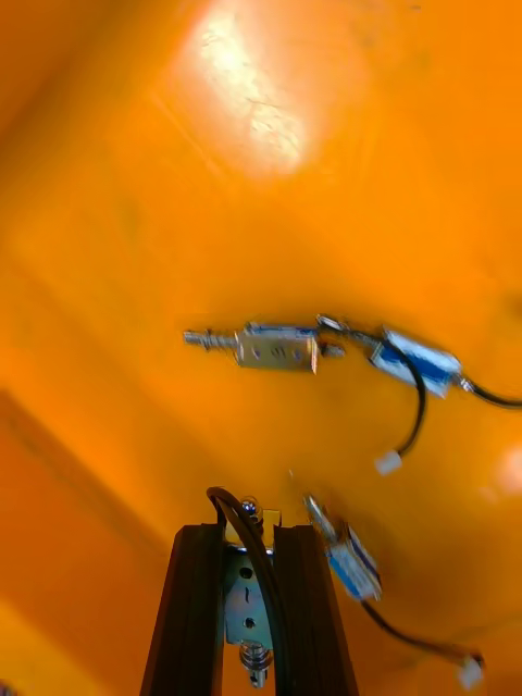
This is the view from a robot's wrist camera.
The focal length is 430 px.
Operator: What distance is pixel 244,321 from the camera at?
Robot: around 174 millimeters
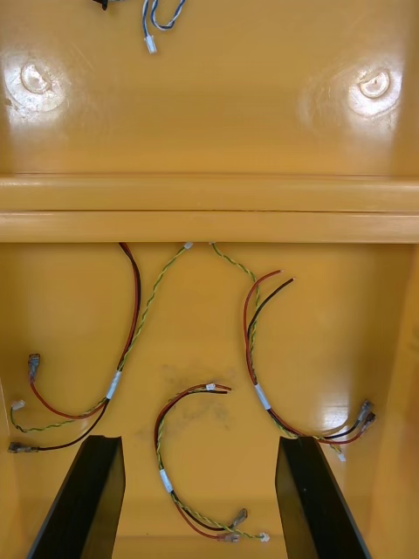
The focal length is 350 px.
Operator: What distance is pixel 136,489 from the camera at?
Robot: around 284 millimeters
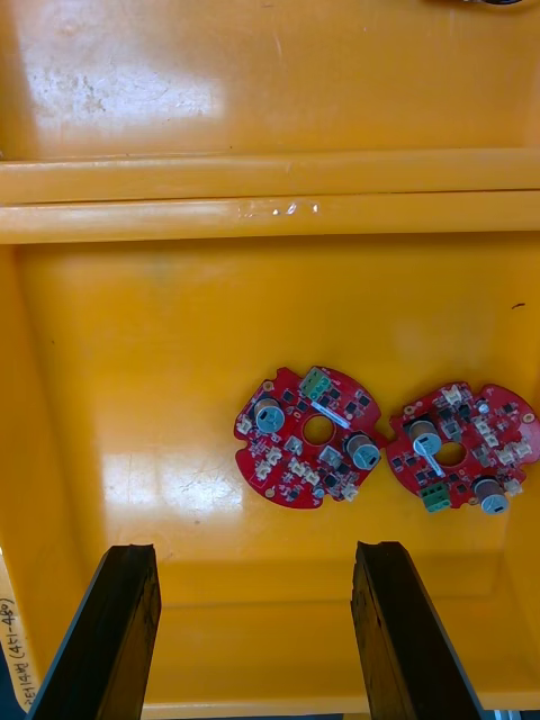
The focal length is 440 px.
Operator: What distance is pixel 56,434 from the camera at?
Robot: around 278 millimeters
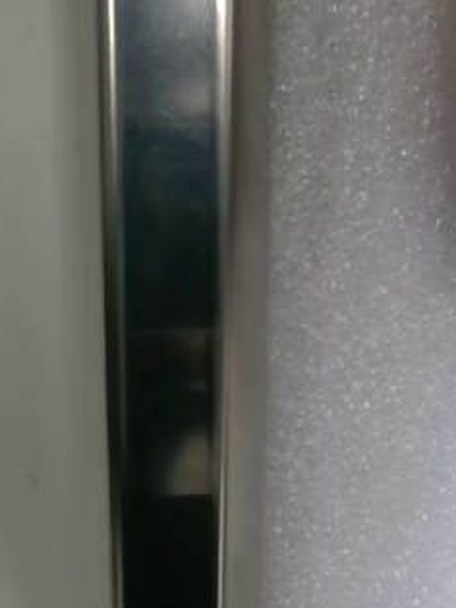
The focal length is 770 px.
Operator: What distance is pixel 298,267 from the camera at?
Robot: around 99 millimeters
